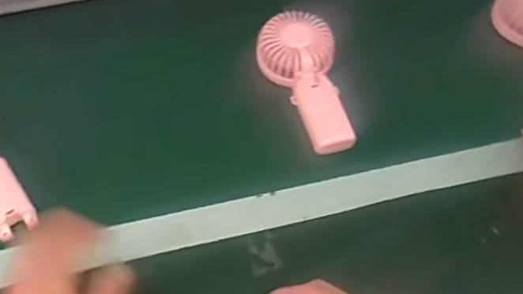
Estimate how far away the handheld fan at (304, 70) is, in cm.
66.4
